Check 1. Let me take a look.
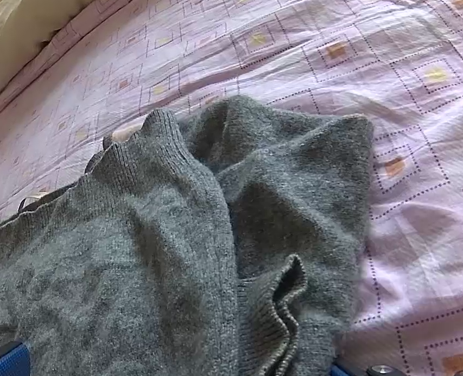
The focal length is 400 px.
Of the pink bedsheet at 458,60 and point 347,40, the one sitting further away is point 347,40.
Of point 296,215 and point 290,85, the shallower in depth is point 296,215.
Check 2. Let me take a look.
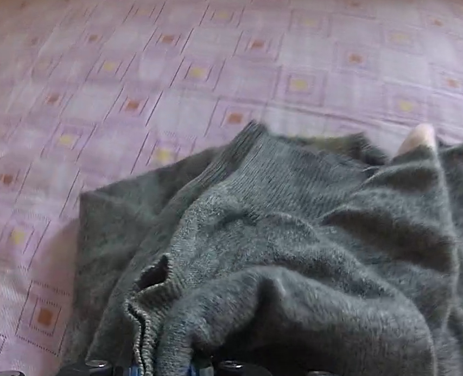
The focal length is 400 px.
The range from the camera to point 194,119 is 297mm.
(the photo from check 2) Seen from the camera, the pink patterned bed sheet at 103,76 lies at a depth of 339mm.
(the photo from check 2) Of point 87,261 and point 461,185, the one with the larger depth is point 87,261.
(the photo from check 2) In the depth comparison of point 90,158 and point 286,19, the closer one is point 90,158.
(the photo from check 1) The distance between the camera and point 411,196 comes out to 149mm.
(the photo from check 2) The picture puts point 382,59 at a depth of 311mm.
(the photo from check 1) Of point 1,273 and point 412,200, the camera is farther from point 1,273.
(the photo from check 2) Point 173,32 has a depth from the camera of 360mm.
